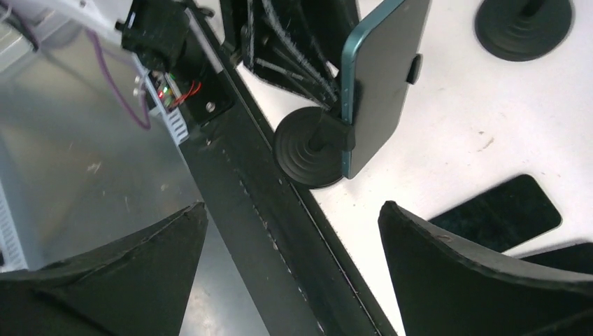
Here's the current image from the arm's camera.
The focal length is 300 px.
**Please say distance from gripper finger tip until the phone at <380, 52>. I need it in mm. Use a full sentence.**
The gap from the gripper tips to the phone at <380, 52> is around 91 millimeters.

**What direction, left or right, puts the gripper in line with the stand at <522, 27>? Use a full sentence.**
Relative to the gripper, the stand at <522, 27> is on the right.

**In the direction the fingers point, how far is the stand at <522, 27> ahead of the jaws in mm? Use a full sentence.**
The along-axis distance from the fingertips to the stand at <522, 27> works out to 306 millimeters.

